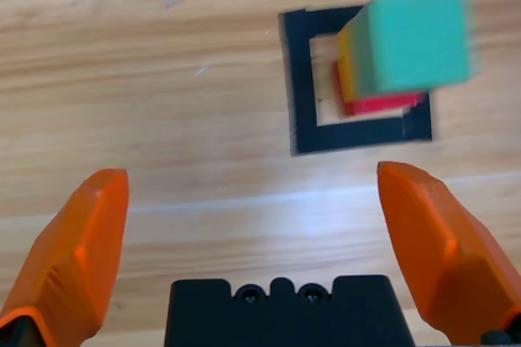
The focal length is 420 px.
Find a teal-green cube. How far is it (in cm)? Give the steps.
Pixel: (411, 36)
Endpoints: (352, 48), (467, 36)
Apparent size = sqrt((467 - 352)**2 + (48 - 36)**2) = 116 px
Actual size ~ 6.1 cm
Depth = focal length * actual size / apparent size = 420 * 6.1 / 116 = 22.1 cm
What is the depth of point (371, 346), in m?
0.069
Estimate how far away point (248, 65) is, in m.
0.305
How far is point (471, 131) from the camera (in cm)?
30.1
